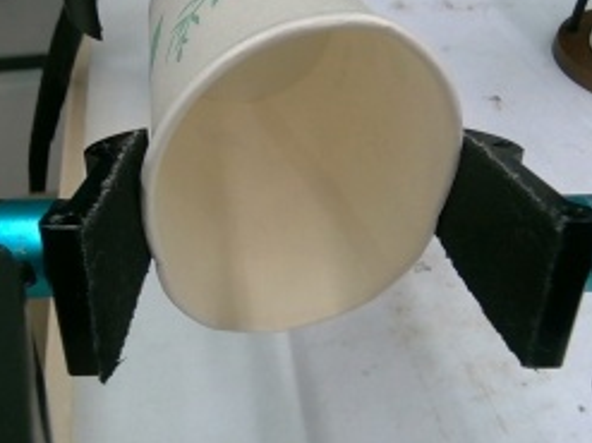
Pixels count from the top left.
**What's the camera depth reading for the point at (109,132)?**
About 31.2 cm from the camera.

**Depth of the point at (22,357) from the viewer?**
5.4 cm from the camera.

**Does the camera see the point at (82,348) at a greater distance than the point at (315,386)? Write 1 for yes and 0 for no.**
0

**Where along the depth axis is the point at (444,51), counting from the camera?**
Estimated at 37.1 cm.

